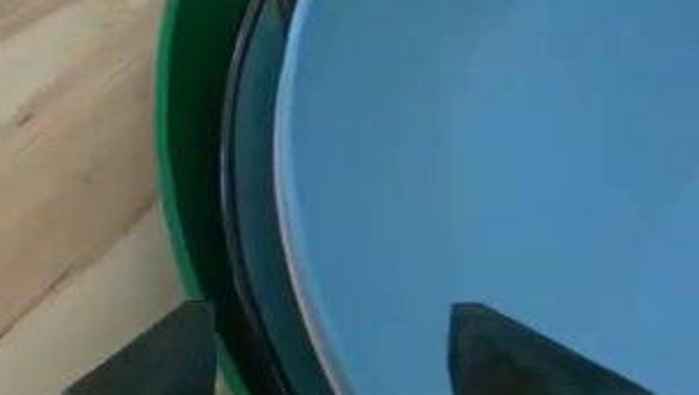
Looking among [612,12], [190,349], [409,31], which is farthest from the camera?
[612,12]

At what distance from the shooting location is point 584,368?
3.36 inches

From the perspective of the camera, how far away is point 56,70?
192mm

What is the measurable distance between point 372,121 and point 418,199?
19 mm

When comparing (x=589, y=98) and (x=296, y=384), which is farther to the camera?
(x=589, y=98)

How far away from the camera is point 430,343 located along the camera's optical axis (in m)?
0.151

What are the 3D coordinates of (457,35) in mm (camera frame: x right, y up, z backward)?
(24, 36, -173)

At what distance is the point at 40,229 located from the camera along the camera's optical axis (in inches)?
7.05

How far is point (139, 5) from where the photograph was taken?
203 mm

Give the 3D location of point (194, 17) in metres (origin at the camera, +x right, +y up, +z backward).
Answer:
(-0.035, 0.040, -0.165)

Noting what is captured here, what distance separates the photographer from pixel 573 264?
0.562 feet

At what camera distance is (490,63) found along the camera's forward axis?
17.6 centimetres

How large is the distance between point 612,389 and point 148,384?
0.156 ft

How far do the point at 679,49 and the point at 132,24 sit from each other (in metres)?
0.140

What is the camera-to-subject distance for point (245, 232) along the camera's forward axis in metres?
0.148

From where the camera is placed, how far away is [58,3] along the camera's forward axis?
197 millimetres

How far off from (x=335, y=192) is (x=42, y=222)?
80 millimetres

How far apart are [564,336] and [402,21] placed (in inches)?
2.97

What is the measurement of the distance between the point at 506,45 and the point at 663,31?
0.138ft

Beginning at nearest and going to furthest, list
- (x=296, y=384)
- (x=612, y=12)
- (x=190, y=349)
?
(x=190, y=349)
(x=296, y=384)
(x=612, y=12)

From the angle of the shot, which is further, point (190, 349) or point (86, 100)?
point (86, 100)

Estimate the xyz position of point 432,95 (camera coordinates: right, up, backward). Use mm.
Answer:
(18, 22, -168)
